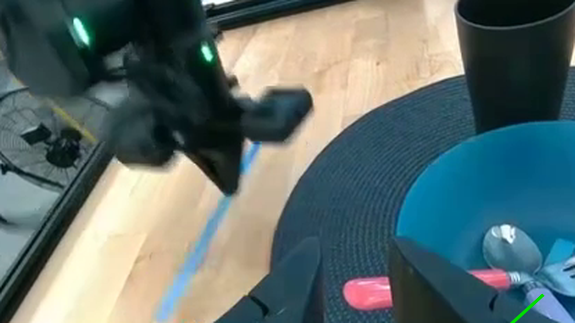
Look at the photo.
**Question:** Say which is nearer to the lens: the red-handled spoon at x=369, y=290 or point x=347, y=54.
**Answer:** red-handled spoon at x=369, y=290

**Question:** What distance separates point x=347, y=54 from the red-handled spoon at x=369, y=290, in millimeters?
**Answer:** 403

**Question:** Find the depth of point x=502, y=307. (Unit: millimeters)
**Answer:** 67

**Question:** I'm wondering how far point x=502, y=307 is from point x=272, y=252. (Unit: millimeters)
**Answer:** 311

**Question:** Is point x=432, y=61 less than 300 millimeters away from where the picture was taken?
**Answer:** No.

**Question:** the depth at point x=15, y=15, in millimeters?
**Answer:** 241

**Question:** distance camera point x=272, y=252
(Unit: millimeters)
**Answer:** 370

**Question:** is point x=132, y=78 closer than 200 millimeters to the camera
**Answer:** No.

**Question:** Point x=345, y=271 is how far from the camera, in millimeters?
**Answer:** 332

